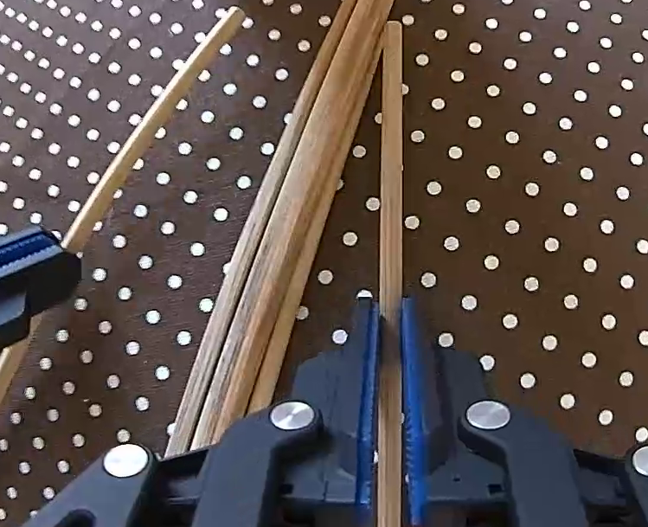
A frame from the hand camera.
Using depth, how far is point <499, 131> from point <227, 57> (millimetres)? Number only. 90
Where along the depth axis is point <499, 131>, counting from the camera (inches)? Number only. 5.6
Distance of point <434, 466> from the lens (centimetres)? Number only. 7.6
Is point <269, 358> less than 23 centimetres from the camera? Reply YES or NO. YES.
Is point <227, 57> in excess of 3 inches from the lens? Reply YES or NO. YES.
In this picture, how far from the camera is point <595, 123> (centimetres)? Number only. 13.8
